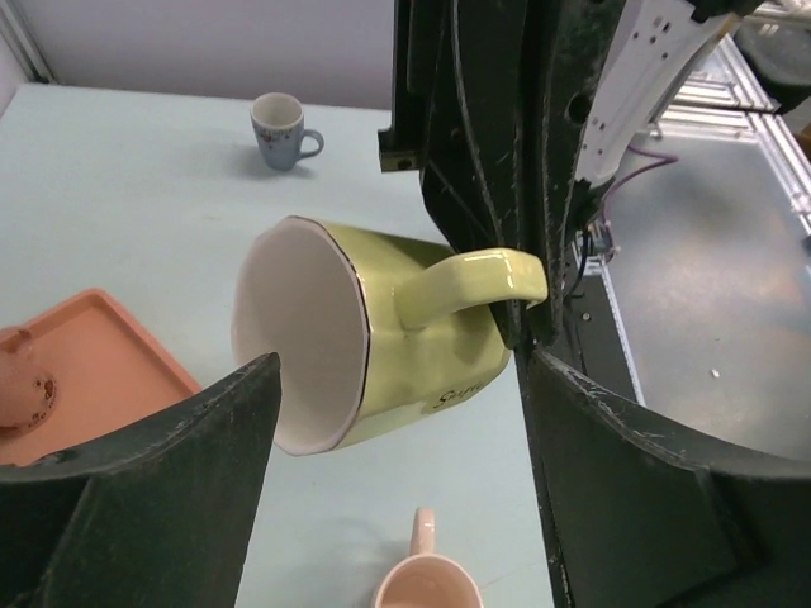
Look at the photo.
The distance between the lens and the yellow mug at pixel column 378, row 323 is 153 mm.
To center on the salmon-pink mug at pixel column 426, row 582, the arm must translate right.
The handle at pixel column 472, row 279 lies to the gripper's right.
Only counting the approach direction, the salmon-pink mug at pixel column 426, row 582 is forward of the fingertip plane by 8 mm.
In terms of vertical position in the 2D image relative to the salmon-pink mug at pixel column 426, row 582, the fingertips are further up.
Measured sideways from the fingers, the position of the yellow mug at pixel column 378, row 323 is 8 mm left.
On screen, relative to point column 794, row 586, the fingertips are higher.
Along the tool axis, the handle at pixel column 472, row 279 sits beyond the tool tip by 19 mm.
